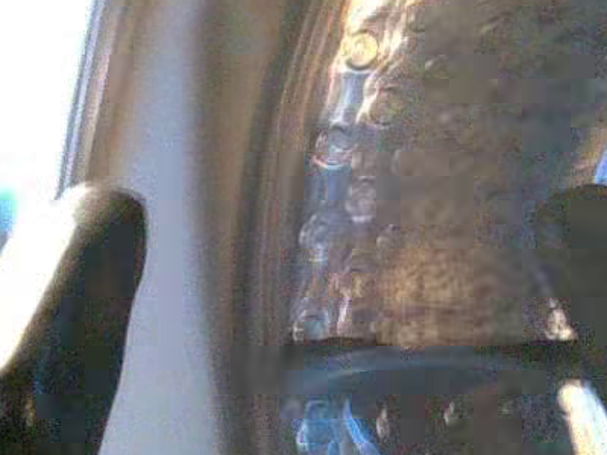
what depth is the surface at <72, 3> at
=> ~18.6 centimeters.
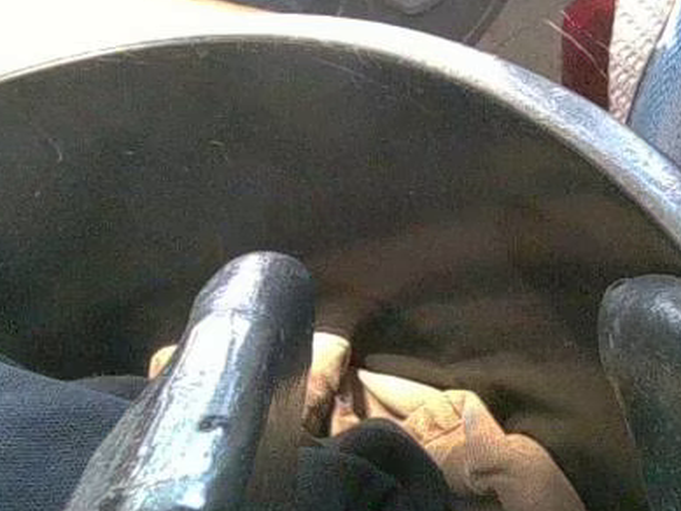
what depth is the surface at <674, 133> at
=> ~25.3 centimeters.
